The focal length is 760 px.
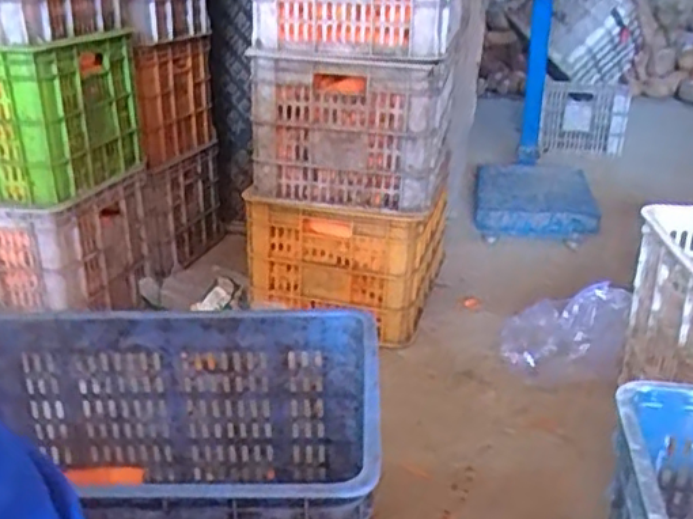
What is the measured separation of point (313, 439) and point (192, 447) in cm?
16.6

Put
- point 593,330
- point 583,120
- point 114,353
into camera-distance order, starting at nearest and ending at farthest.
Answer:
1. point 114,353
2. point 593,330
3. point 583,120

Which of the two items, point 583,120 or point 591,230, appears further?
point 583,120

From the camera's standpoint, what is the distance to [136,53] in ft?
5.152

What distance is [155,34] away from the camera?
1643 mm

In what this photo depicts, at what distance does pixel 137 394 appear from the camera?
1012mm

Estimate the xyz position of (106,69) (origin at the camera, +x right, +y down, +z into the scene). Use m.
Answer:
(-0.463, -0.366, 1.468)

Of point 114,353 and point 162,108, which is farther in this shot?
point 162,108

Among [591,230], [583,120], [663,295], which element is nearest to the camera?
[663,295]

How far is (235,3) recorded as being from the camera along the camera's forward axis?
2.036 meters

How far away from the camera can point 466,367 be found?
1477mm

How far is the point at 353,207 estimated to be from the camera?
139.2 cm

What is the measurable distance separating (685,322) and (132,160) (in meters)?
1.101

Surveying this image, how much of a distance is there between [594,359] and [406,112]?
0.561m

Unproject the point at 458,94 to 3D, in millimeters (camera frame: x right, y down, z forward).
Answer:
(320, -471, 2170)

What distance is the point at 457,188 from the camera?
2106mm

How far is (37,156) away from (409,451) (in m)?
0.801

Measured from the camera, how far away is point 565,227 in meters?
1.934

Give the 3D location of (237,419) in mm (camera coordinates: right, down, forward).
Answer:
(-147, 214, 1020)

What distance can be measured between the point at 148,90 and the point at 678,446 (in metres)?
1.246

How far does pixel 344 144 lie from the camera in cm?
138.8

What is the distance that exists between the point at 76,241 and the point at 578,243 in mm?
1234
